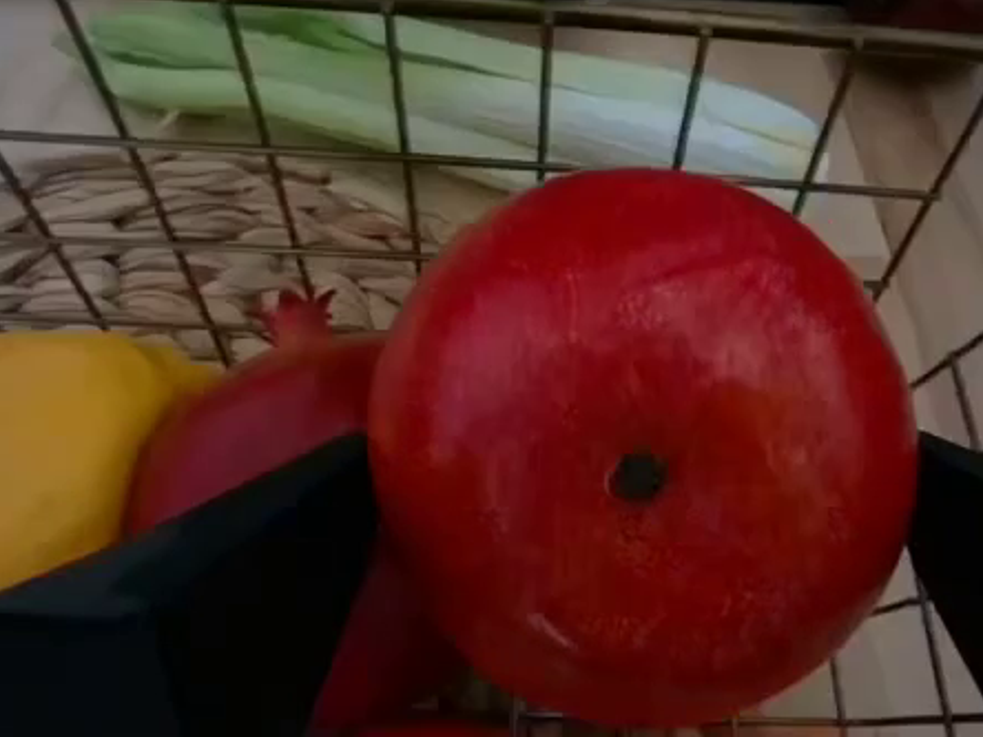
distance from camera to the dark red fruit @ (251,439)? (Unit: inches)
5.1 inches
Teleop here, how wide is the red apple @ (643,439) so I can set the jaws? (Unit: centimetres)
6.4 centimetres
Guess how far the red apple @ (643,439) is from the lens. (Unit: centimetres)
7.9 centimetres
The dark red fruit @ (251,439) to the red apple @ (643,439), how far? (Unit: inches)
3.3 inches
